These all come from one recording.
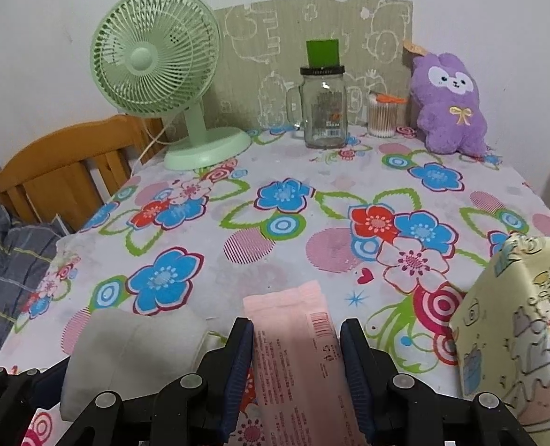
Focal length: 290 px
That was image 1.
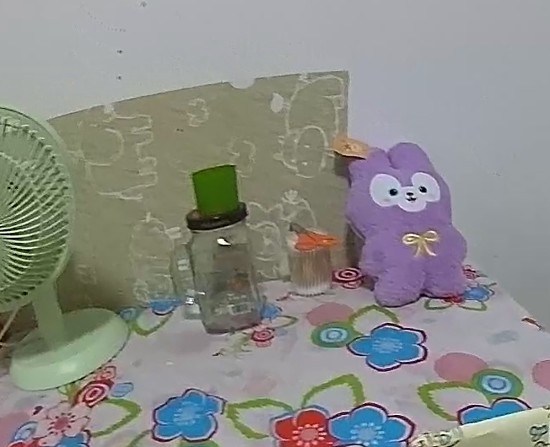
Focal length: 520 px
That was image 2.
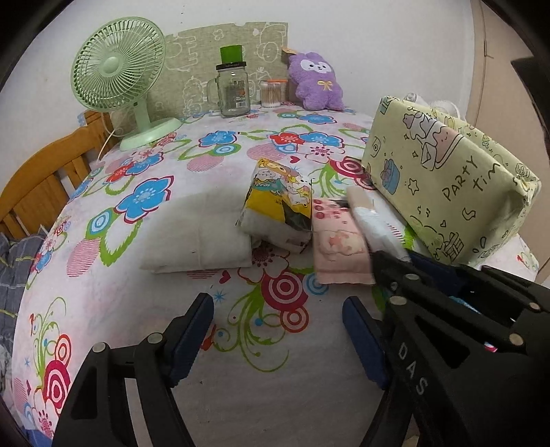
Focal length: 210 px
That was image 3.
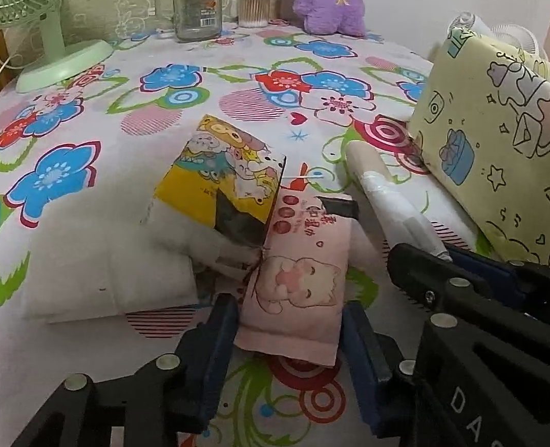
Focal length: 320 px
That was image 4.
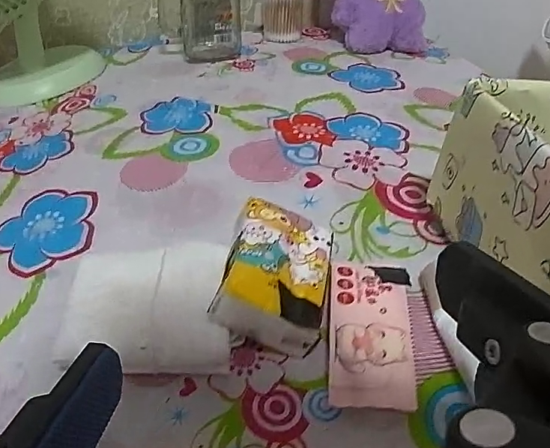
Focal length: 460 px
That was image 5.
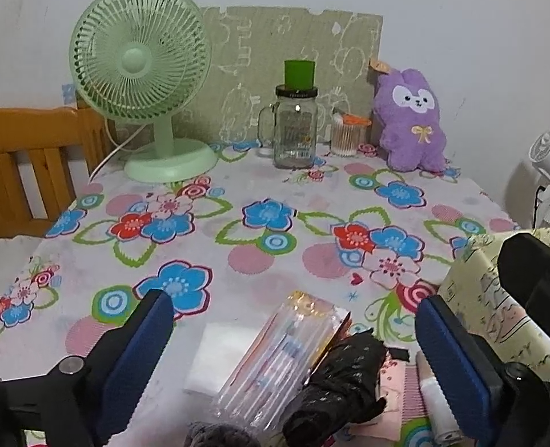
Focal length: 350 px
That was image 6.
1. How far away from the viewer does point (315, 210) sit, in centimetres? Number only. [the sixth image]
49.7
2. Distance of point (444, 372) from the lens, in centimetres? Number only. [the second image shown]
46.1
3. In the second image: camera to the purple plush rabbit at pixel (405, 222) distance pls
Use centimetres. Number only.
61.8
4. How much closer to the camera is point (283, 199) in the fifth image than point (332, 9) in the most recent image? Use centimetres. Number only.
27.6
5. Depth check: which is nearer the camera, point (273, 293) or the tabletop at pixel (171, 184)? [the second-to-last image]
point (273, 293)
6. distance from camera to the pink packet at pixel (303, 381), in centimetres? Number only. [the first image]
9.9
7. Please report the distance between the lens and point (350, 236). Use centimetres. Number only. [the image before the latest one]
28.2
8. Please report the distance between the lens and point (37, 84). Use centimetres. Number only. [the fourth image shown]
32.1
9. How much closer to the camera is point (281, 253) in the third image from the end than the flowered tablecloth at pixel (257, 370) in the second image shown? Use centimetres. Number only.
38.6
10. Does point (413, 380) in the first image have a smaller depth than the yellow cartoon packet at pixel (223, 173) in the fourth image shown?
yes
